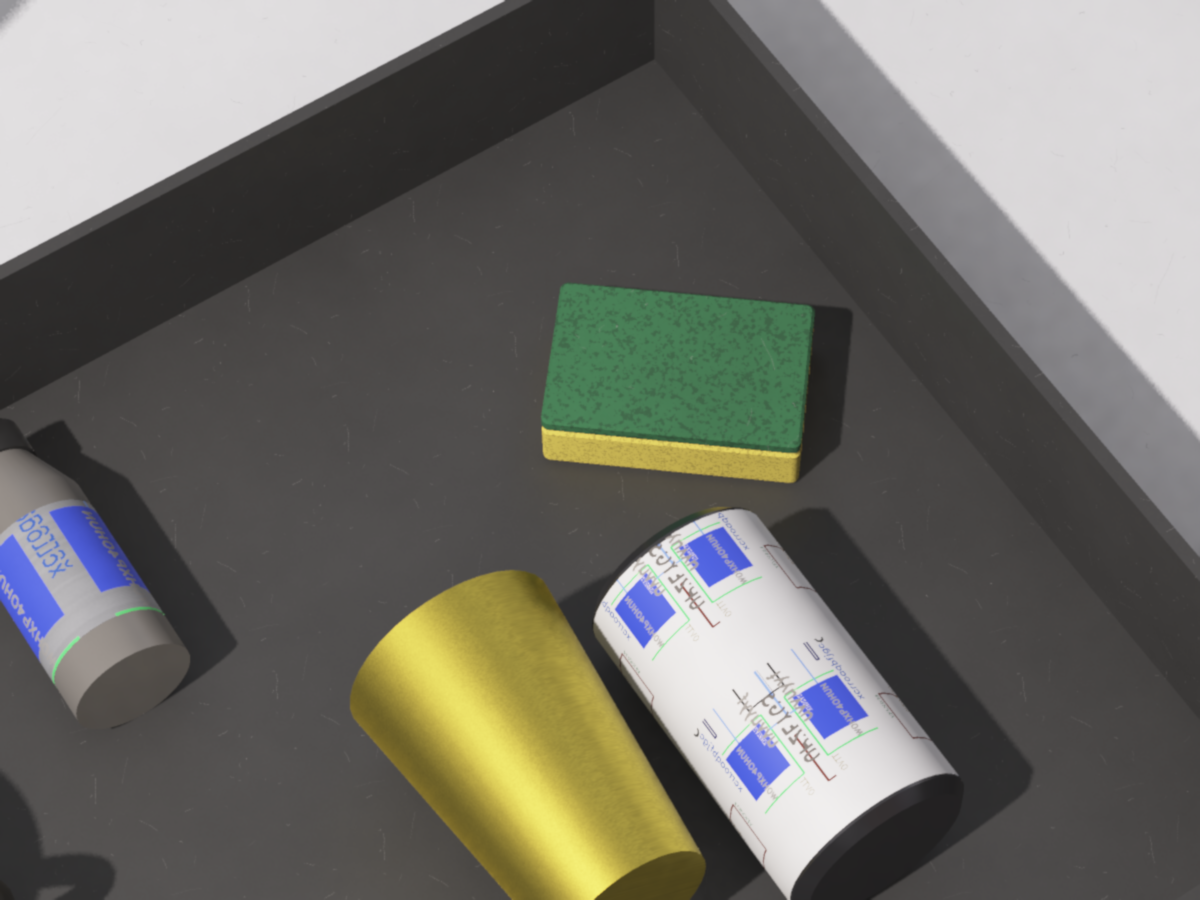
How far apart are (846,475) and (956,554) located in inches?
1.88

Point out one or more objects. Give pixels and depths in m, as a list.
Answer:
- can (776, 707): 1.030 m
- cup (523, 747): 1.016 m

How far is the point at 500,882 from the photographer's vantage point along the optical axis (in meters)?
1.026

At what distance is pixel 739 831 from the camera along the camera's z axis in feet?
3.438

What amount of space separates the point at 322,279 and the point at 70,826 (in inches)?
8.83

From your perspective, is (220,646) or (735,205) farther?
(735,205)

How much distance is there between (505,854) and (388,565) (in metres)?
0.149

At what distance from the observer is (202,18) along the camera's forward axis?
1252 millimetres

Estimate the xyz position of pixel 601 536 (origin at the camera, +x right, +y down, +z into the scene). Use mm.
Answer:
(1, 30, 1135)

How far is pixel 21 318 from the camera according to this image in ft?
3.703

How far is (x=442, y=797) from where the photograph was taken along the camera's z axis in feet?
3.386

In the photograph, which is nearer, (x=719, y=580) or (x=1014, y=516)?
(x=719, y=580)

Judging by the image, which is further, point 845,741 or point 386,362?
point 386,362

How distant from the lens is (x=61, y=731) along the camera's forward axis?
3.611ft

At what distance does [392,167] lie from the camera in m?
1.190

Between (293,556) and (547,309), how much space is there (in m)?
0.131

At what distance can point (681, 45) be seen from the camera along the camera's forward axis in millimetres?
1204

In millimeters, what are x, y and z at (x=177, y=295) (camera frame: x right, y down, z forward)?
(-149, -55, 1173)
